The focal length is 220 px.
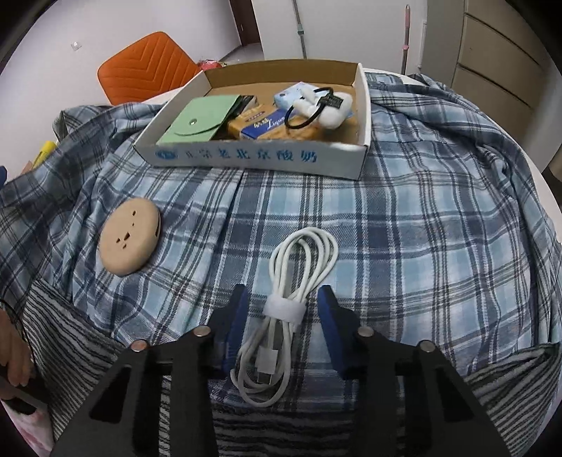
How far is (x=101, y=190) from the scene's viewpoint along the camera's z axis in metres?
0.203

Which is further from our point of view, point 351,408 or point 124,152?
point 124,152

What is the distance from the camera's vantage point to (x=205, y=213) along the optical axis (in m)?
0.171

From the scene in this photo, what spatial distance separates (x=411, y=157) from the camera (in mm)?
176

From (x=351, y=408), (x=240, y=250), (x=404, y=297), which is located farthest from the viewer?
(x=240, y=250)

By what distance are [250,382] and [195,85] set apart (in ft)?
1.190

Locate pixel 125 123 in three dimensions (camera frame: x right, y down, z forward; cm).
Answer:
(-22.7, -16.4, 22.6)

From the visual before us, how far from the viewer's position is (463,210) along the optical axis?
0.469ft

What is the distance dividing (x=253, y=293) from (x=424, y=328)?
12.1cm

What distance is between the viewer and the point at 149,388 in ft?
0.163

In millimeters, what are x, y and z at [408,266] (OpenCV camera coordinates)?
(91, 22, 132)

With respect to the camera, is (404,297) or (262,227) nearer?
(404,297)

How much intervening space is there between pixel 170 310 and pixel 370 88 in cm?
35.5

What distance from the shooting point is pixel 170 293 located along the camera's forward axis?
0.147 meters

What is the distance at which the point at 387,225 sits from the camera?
14.9 centimetres

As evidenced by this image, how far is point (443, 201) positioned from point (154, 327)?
26.2 centimetres

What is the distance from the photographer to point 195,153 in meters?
0.183
